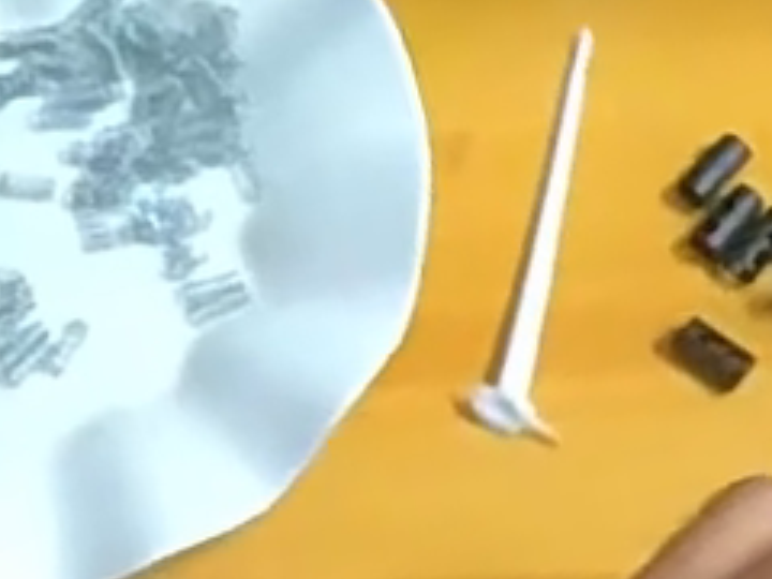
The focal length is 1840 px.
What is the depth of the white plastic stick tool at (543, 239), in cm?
43.1
